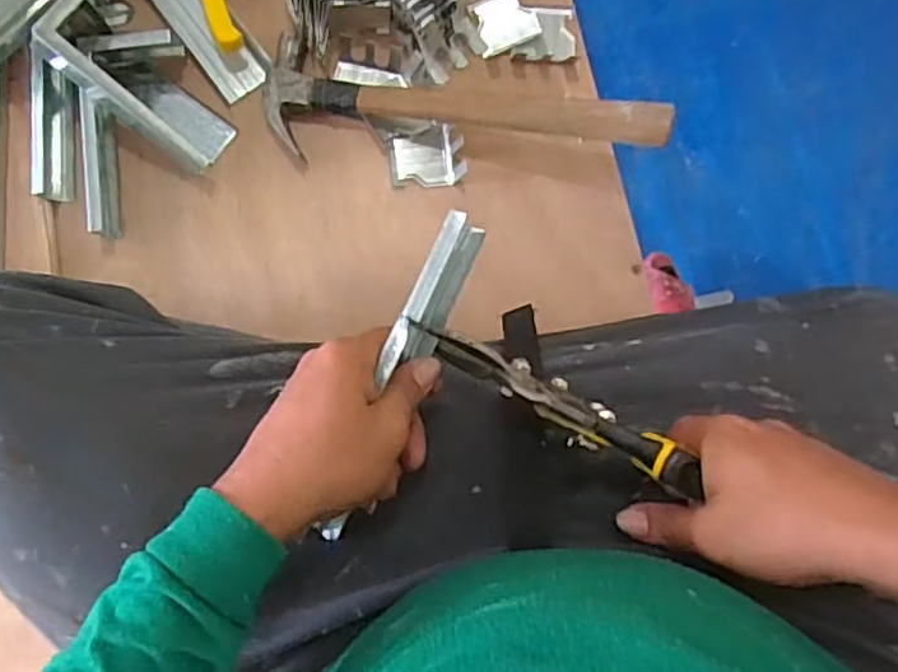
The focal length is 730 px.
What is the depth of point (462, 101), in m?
0.558
